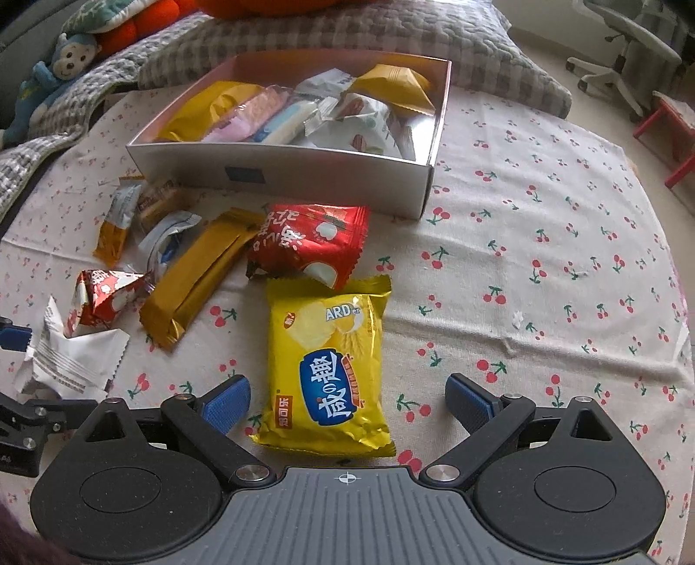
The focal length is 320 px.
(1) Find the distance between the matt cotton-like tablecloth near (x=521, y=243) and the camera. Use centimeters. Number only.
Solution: 19.3
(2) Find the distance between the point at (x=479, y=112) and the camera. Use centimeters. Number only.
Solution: 27.4
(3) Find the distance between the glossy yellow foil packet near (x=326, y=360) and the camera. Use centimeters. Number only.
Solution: 14.1
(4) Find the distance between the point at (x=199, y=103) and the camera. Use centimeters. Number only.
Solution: 23.2
